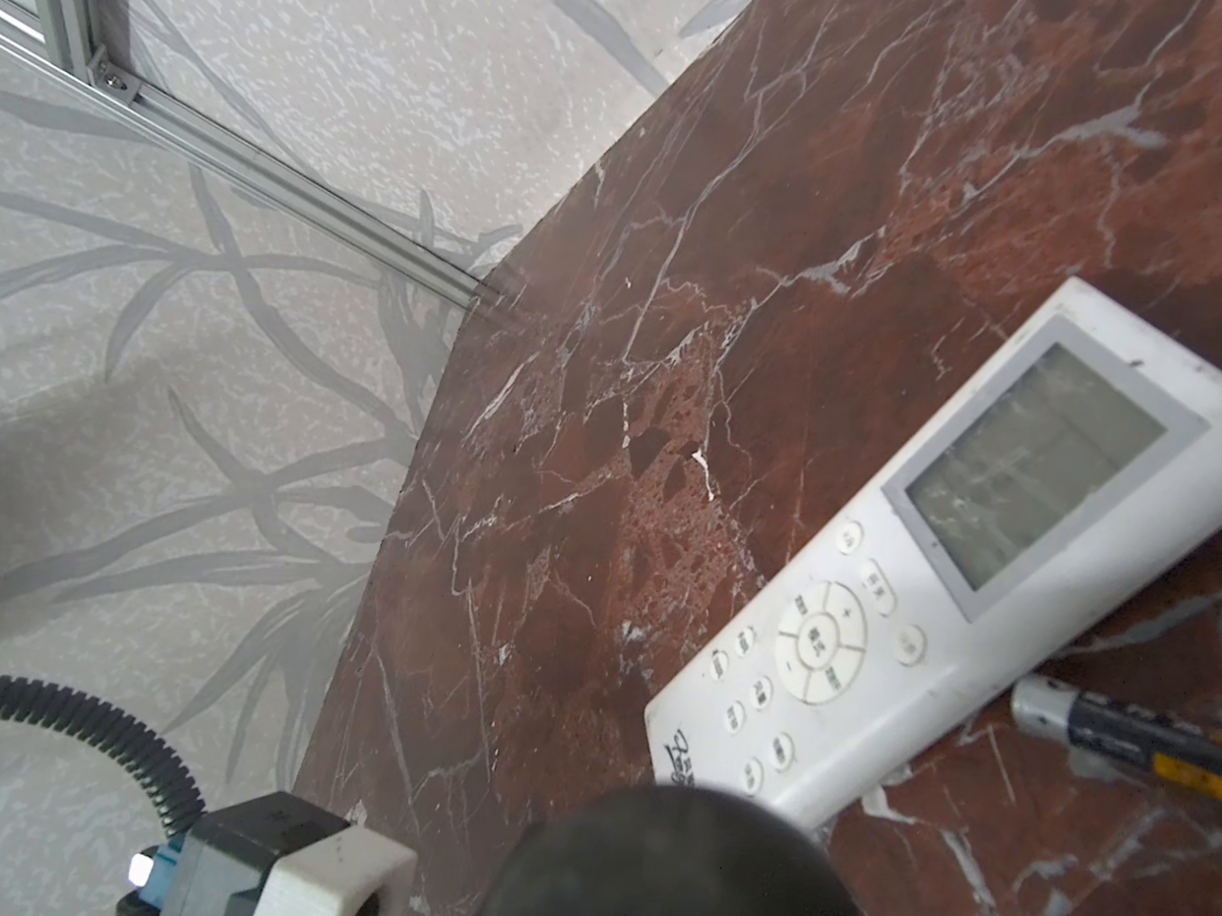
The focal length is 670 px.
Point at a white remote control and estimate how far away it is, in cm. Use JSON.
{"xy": [1100, 448], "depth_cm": 12.1}
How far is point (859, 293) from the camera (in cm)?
21.6
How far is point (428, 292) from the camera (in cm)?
80.4
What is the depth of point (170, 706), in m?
0.622
